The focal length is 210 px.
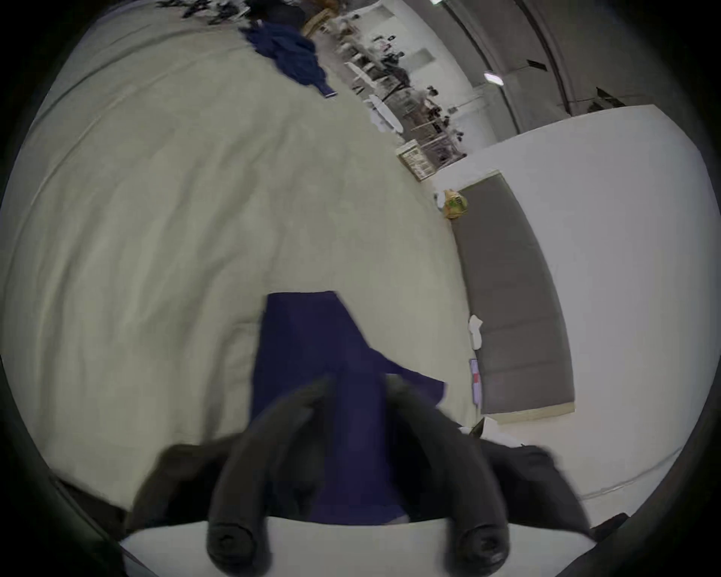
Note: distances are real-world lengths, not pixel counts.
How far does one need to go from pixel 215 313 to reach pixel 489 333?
0.847 metres

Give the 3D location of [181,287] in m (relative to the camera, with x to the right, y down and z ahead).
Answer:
(-0.142, -0.002, 0.130)

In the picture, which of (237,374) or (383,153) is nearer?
(237,374)

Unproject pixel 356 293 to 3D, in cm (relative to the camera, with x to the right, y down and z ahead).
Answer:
(-0.5, 0.6, 29.3)

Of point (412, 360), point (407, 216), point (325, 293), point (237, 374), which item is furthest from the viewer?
point (407, 216)

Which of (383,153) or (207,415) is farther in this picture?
(383,153)

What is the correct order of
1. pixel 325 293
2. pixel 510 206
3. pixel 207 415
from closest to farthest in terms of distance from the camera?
pixel 207 415
pixel 325 293
pixel 510 206

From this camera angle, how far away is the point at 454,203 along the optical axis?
915 millimetres

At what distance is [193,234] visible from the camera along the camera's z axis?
146 mm

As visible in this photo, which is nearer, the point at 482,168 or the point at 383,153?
the point at 383,153

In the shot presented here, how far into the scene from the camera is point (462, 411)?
0.505 meters

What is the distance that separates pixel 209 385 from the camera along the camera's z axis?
0.127 meters

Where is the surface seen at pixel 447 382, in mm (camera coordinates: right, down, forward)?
(209, 225, 456)

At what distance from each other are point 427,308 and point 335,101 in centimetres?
60.5

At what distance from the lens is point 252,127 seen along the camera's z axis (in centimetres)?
21.6

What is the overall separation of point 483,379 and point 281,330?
774 mm

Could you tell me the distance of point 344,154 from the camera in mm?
379

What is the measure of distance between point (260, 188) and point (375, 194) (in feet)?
0.892

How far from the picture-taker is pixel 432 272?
55.8cm

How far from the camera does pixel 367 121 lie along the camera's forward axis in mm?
572

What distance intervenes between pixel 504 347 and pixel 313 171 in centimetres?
80.5

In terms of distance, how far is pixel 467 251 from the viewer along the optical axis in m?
0.899

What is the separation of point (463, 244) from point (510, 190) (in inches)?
15.64
